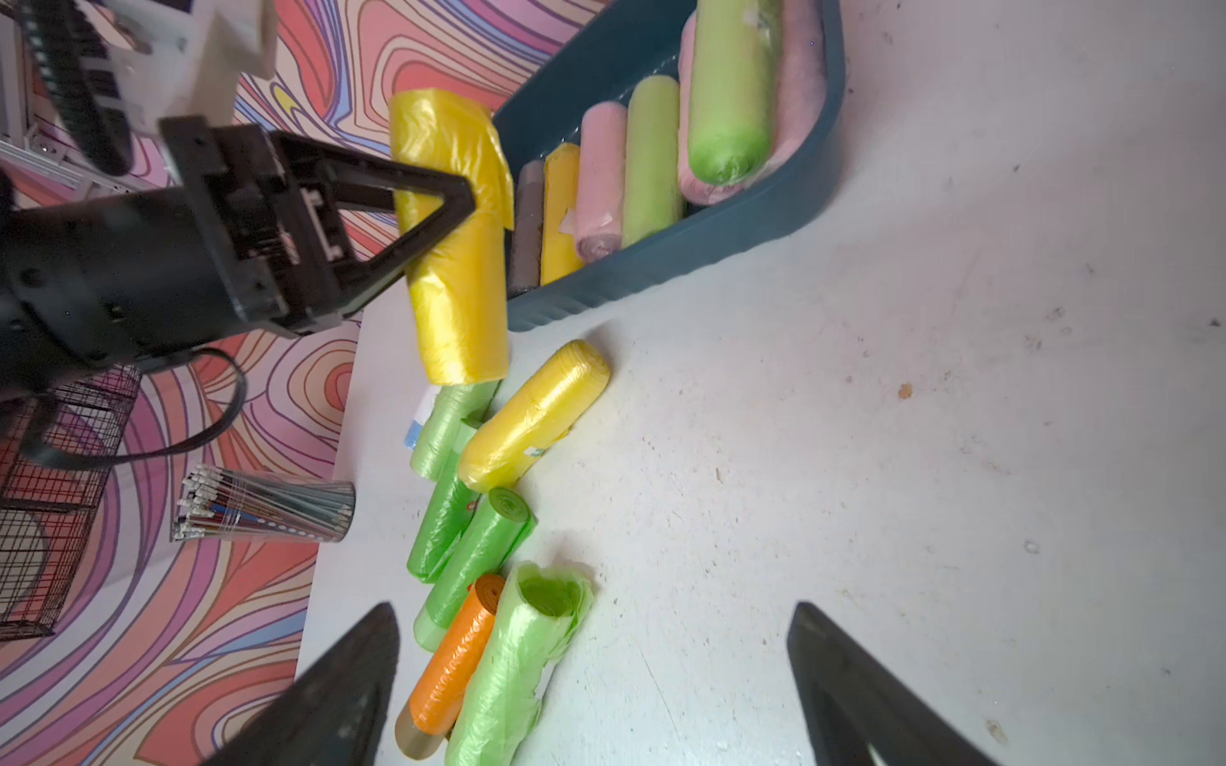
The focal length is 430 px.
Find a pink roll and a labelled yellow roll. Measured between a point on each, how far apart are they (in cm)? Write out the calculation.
Pink roll: pixel (602, 134), depth ≈ 37.1 cm
Labelled yellow roll: pixel (564, 387), depth ≈ 34.3 cm
Offset in the image plane ≈ 20.6 cm
Depth offset = 37.1 − 34.3 = 2.8 cm
Distance = √(offset in the image plane² + depth offset²) = √(20.6² + 2.8²) = 20.8 cm
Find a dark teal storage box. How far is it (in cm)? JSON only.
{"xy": [628, 46], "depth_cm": 39.4}
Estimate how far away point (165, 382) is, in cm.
63.9
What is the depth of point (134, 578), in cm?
57.3
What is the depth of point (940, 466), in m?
0.206
